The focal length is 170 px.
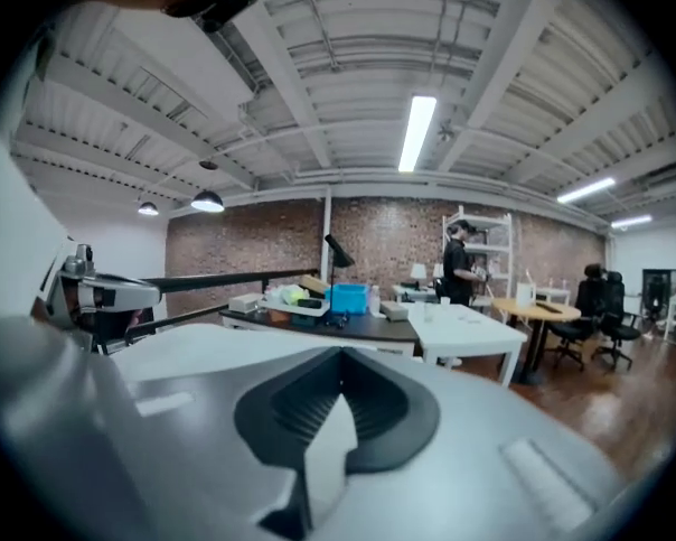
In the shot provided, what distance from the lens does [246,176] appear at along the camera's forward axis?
3025mm

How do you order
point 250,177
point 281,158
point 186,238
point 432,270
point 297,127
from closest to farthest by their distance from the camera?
point 297,127
point 281,158
point 432,270
point 250,177
point 186,238

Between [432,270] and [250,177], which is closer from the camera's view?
[432,270]

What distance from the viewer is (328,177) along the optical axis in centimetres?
270.3

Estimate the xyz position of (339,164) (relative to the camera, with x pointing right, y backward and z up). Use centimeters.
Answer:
(2.7, -284.0, 200.3)

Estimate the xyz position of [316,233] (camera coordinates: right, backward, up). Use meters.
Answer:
(-0.420, -3.155, 0.709)

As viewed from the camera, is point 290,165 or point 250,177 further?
point 250,177

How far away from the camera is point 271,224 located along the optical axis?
3.329 metres

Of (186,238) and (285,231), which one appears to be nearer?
(285,231)

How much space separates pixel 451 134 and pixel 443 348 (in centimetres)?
194.7

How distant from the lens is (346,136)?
2093mm

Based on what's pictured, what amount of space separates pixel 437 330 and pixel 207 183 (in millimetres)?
5200

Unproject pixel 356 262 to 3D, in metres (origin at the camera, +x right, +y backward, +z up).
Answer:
(0.333, -3.007, 0.142)

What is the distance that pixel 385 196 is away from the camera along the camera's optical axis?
2889mm

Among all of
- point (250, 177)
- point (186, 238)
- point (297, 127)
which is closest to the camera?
point (297, 127)

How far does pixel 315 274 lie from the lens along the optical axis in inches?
122.69

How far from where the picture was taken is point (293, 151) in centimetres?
245.1

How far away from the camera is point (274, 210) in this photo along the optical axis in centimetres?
331.2

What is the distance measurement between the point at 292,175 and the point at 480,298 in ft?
12.999

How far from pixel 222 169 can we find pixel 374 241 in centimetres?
305.8

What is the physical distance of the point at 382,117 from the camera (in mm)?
1630

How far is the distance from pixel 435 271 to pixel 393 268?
80.0cm

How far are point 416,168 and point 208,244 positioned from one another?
5.048 metres
